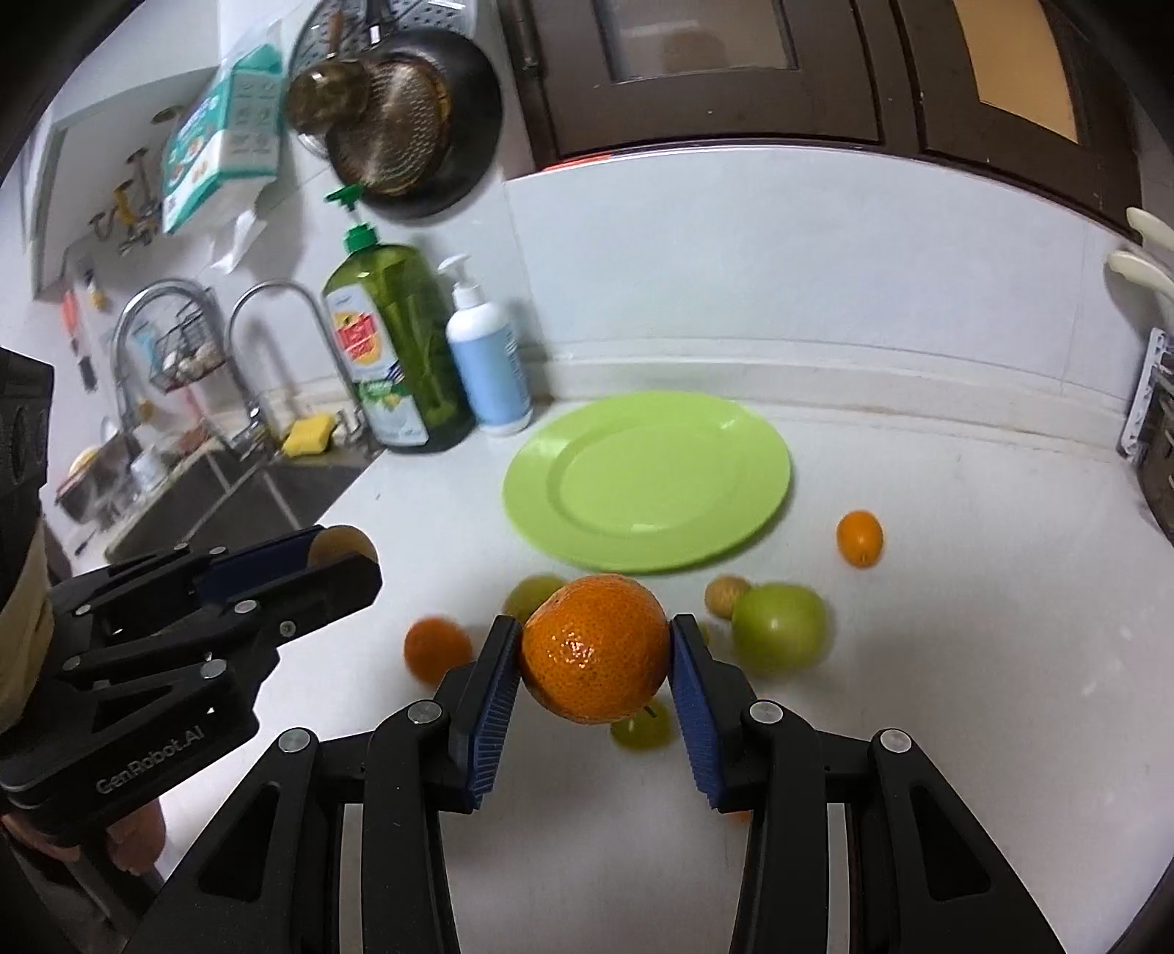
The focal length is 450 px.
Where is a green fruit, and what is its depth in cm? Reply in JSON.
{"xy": [780, 621], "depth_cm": 19.0}
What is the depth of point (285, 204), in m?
0.407
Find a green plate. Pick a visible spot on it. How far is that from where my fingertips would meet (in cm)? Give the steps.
Where the fingertips would meet: pixel (596, 629), depth ≈ 12.9 cm
Green plate: pixel (654, 481), depth ≈ 34.5 cm
Ahead = object depth - fingertip depth = 34.5 - 12.9 = 21.6 cm
Right of the fingertips ≈ 4.6 cm
Down from the fingertips ≈ -5.4 cm
Distance = sqrt(ahead^2 + right^2 + down^2) = sqrt(21.6^2 + 4.6^2 + (-5.4)^2) = 22.7 cm
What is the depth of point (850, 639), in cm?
21.5
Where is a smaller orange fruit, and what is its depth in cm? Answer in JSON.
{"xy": [858, 534], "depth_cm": 24.0}
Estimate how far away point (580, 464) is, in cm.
37.9
